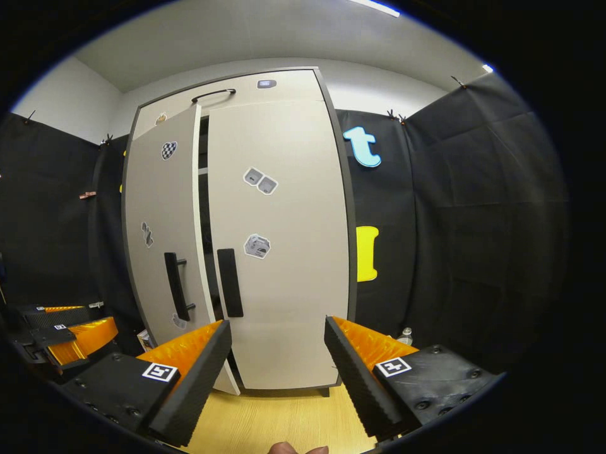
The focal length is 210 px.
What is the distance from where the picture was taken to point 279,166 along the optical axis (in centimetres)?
36.0

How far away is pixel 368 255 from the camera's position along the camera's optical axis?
1.040m

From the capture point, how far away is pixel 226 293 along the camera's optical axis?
0.348 m

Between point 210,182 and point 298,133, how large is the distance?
0.673ft

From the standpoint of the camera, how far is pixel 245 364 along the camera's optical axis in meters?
0.363

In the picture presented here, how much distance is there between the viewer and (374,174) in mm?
1055

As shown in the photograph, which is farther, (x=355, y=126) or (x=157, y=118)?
(x=355, y=126)

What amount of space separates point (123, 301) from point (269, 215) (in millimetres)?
1066

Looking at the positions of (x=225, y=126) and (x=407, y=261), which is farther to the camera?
(x=407, y=261)

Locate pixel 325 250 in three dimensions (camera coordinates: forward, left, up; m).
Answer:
(0.367, -0.042, -0.048)

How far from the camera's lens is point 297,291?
36.5cm

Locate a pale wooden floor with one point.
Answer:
(270,415)

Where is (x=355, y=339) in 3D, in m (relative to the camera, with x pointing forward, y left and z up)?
(0.103, -0.035, -0.077)

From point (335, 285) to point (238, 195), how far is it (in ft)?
0.869

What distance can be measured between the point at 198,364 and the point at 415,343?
1414mm

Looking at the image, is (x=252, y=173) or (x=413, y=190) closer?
(x=252, y=173)

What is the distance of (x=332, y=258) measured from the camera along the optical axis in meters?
0.369

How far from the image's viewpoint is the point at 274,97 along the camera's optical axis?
0.370 m
